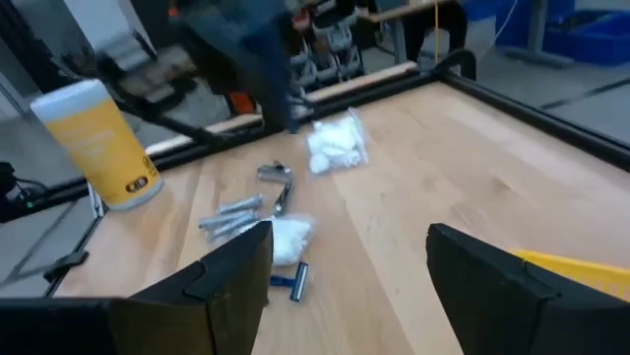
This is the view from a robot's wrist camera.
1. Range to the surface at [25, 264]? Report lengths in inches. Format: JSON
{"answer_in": 84.8}
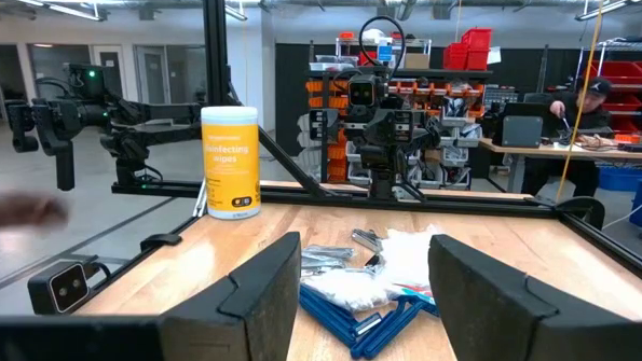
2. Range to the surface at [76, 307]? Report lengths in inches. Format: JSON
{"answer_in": 15.9}
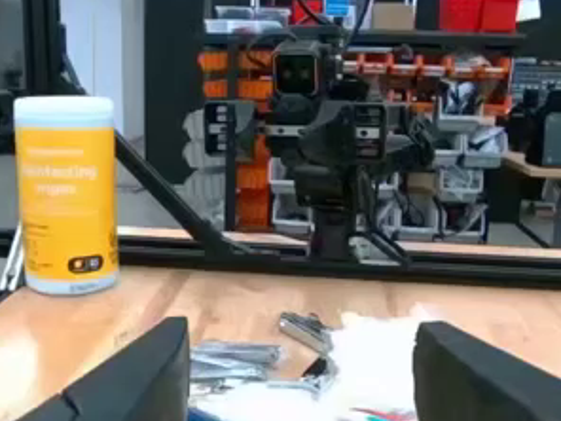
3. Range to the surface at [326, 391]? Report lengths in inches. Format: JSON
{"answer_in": 19.3}
